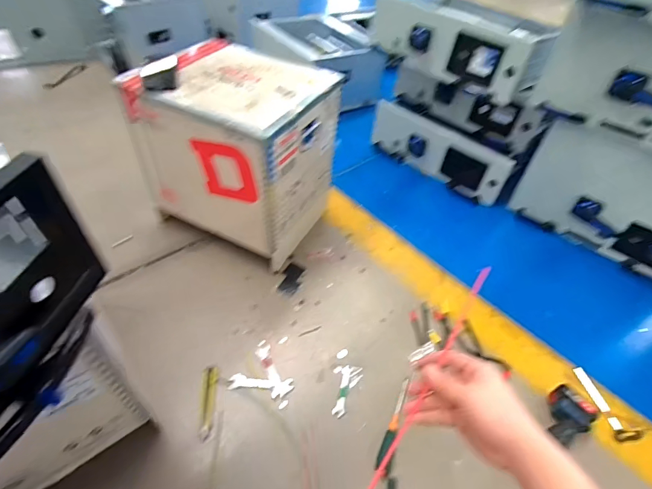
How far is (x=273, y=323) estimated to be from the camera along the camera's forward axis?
1.01m

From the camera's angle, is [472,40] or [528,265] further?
[528,265]

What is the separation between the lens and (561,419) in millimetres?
850

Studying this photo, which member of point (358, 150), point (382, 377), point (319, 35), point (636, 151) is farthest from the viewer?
point (319, 35)

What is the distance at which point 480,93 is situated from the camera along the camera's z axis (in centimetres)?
123.5

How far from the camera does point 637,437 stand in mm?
849

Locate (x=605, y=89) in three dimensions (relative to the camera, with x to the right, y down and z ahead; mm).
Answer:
(770, -426, 1030)

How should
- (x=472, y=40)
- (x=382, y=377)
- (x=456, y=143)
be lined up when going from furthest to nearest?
(x=456, y=143) > (x=472, y=40) > (x=382, y=377)

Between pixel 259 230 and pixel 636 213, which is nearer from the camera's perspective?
pixel 259 230

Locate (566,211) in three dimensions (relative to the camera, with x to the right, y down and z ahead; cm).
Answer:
(82.0, -11.2, 127.5)

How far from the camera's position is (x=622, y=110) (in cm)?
102.2

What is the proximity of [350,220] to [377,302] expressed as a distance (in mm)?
325

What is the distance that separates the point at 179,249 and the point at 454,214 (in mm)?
1034

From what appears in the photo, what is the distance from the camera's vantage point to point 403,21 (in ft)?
4.15

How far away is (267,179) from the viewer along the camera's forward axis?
88.4 cm

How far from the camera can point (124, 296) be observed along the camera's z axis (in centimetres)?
101.0

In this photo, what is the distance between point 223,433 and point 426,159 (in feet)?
3.85

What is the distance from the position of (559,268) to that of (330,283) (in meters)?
0.88

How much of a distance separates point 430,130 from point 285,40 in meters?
0.88

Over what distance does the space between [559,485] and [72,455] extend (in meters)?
0.73

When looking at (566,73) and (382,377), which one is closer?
(382,377)

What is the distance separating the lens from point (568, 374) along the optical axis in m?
0.96

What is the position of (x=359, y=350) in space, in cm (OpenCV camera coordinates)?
(8.7, 27.4, 96.7)
